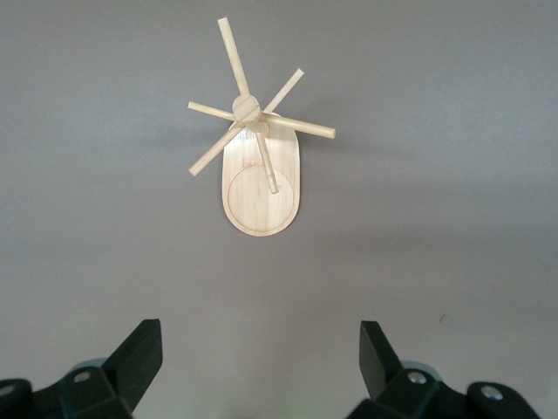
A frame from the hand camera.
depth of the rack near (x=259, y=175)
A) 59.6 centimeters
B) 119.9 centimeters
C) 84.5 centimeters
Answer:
A
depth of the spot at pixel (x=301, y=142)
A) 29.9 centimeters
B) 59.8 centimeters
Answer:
B
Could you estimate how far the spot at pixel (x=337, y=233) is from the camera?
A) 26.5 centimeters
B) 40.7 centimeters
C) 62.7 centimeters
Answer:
C
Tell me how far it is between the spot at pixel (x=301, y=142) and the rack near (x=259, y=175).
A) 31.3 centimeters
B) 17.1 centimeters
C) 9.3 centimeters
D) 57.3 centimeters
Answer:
C
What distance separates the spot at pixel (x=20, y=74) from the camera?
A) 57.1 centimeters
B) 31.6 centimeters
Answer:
A
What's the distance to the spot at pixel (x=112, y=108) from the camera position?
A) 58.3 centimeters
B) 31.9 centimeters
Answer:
A
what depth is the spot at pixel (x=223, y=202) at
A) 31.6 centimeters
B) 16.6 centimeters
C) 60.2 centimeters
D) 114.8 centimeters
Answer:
C
